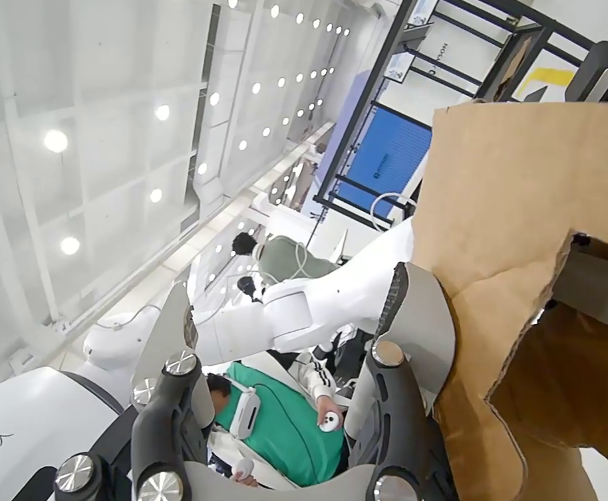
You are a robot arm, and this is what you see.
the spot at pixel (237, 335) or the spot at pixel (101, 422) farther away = spot at pixel (237, 335)
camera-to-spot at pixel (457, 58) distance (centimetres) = 286
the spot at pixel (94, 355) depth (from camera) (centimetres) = 42
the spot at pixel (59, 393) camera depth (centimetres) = 32
